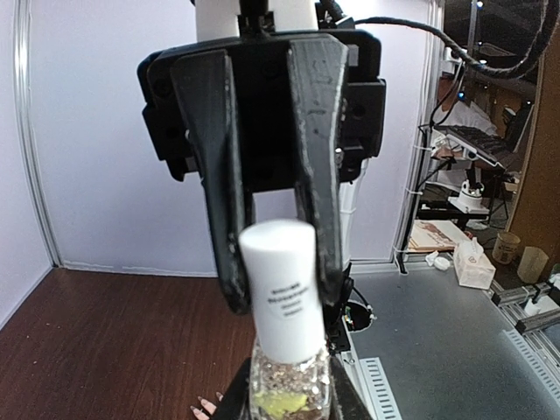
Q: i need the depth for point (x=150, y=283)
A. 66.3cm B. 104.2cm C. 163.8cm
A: A.
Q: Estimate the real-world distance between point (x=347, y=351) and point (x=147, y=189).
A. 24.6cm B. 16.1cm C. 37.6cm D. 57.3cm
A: D.
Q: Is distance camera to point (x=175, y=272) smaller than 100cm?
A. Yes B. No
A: A.
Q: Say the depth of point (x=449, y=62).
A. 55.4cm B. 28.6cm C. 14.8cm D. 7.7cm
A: A.
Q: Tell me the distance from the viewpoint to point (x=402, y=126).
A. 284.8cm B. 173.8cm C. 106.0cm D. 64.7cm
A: D.
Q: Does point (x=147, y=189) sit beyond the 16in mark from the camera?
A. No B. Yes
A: B.
